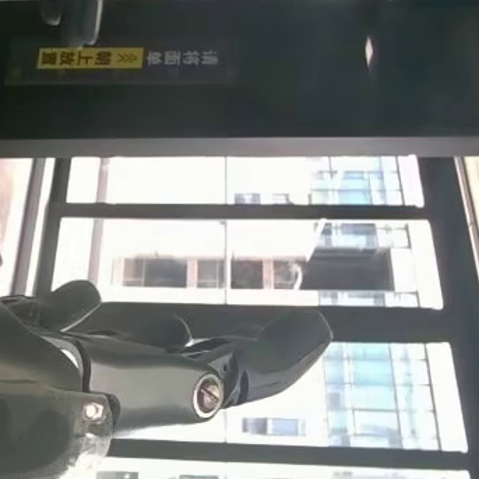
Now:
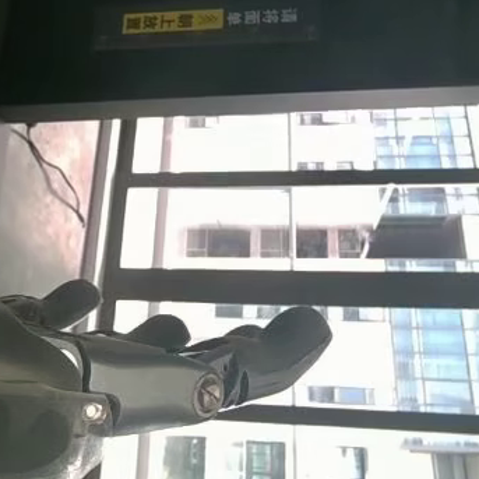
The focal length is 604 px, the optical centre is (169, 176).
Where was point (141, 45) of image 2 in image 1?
[57, 81]
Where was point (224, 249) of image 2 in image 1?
[159, 279]
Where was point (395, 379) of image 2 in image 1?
[327, 409]
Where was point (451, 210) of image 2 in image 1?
[381, 243]
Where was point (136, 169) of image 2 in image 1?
[70, 199]
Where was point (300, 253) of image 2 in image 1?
[235, 285]
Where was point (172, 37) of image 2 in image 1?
[89, 74]
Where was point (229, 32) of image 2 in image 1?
[148, 72]
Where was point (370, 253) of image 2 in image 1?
[303, 285]
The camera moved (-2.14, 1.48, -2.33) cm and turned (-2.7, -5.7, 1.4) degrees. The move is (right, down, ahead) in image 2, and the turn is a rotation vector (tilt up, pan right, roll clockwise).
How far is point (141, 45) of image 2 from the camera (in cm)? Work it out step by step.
Match in image 1: (57, 81)
Lens distortion: small
Without the rotation = (57, 81) rotated by (2.7, 5.7, -1.4) degrees = (115, 55)
Disparity in x = 115 - 141 = -26 px
Pixels from centre = 115 - 169 = -54 px
Depth = (focal length * move right - pixels from centre * move ahead) / disparity = (604 * (-2.14) - (-54) * (-2.33)) / (-26) = (-1292.56 - 125.82) / (-26) = -1418.38 / (-26) = 54.6 cm
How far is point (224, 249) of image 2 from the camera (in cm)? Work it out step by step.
Match in image 1: (159, 279)
Lens distortion: small
Without the rotation = (159, 279) rotated by (2.7, 5.7, -1.4) degrees = (221, 250)
Disparity in x = 221 - 224 = -3 px, too small to triangulate
Estimated depth: about 360.5 cm
